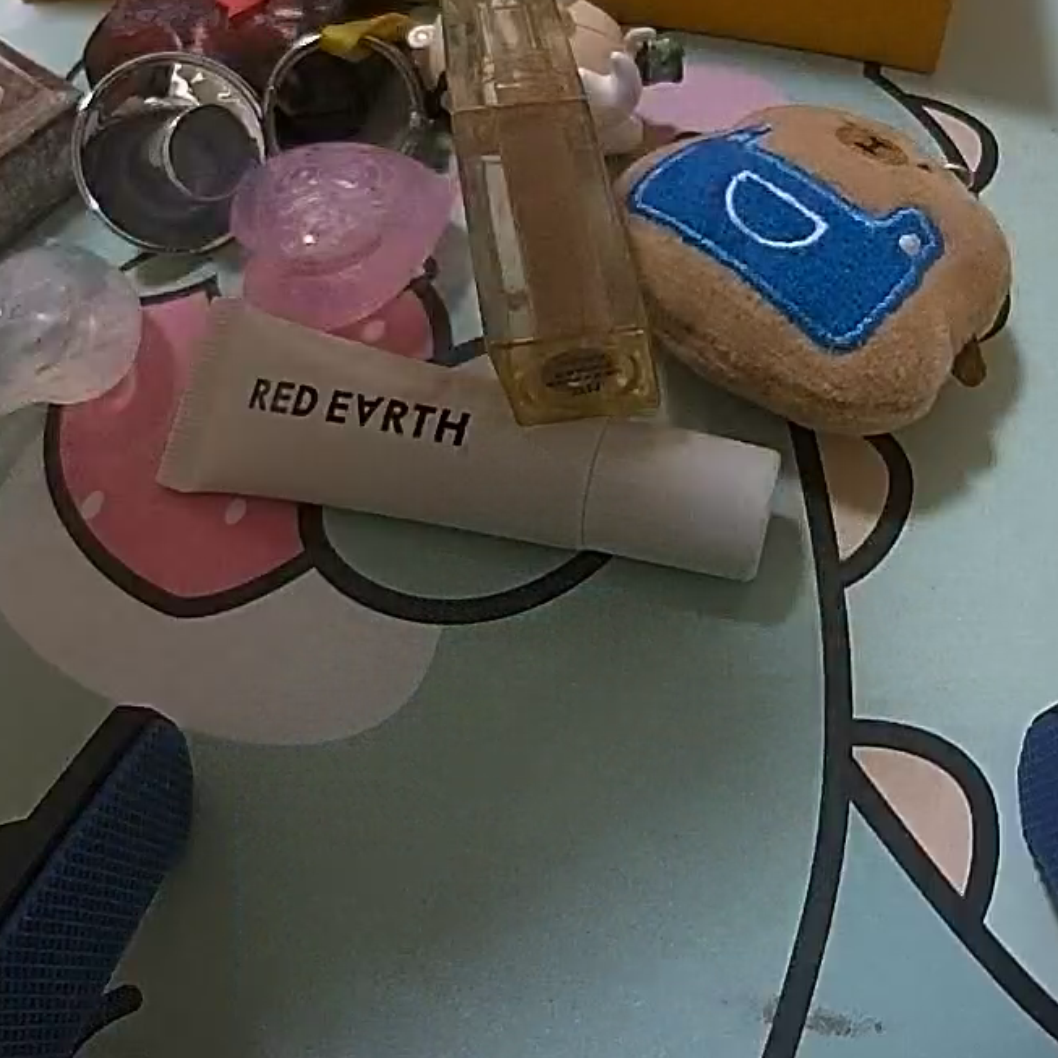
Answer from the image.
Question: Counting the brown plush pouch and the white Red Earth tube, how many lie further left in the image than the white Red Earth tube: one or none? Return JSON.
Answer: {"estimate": "none"}

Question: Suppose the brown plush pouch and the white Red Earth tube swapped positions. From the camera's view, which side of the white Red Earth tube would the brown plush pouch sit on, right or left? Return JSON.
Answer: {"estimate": "left"}

